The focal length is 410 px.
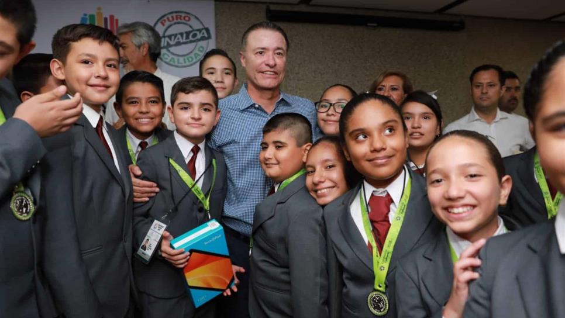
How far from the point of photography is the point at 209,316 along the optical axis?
2.28 metres

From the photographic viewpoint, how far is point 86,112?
5.98 feet

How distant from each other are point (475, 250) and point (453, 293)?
14 cm

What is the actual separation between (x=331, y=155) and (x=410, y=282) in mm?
780

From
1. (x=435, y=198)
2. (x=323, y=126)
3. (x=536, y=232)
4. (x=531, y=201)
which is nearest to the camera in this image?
(x=536, y=232)

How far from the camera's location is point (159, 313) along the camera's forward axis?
210cm

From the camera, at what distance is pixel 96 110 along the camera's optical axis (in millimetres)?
1884

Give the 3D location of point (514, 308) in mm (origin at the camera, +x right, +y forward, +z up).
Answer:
(528, 943, -340)

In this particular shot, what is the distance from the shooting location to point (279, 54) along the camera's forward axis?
256 cm

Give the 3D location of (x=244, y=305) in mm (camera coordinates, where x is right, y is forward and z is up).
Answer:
(-223, 2453, -867)

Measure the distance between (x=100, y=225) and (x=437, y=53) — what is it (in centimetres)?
543

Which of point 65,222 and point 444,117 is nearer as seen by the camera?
point 65,222

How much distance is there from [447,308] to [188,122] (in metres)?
1.63

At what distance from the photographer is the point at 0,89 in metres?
1.45

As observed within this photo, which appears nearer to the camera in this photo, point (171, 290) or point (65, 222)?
point (65, 222)

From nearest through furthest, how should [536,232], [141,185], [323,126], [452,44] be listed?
[536,232] < [141,185] < [323,126] < [452,44]

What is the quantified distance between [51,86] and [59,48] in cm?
35

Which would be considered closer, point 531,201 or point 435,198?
point 435,198

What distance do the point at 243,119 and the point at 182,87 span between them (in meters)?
0.40

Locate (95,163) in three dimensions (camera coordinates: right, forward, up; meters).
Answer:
(-0.76, 1.70, -0.02)

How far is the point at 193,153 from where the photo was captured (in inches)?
91.4

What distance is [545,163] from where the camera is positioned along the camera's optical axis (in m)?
0.83

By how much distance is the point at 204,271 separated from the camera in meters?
2.04
